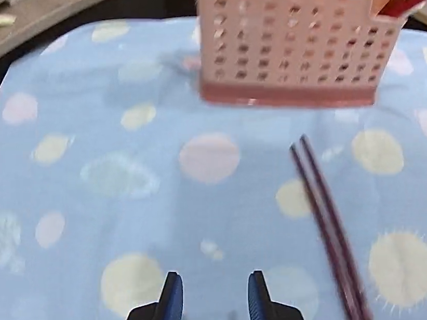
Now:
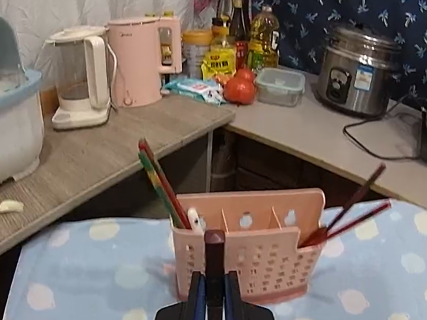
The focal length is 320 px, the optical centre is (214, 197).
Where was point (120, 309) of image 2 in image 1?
[120, 106]
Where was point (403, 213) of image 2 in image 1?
out of view
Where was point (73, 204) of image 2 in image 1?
[74, 7]
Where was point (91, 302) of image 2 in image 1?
[83, 104]
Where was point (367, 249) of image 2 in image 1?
out of view
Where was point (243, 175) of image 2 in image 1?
hidden
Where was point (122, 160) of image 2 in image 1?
out of view
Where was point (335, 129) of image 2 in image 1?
out of view
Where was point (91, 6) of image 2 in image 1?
out of view
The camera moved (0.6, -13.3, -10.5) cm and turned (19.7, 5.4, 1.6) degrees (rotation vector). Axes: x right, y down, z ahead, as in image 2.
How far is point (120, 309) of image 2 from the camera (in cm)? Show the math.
In image 1: (120, 106)
Lens distortion: too large to triangulate
Depth by eye ≈ 40.3 cm
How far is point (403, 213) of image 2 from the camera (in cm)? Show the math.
In image 1: out of view, so can't triangulate
Depth by eye ≈ 54.7 cm
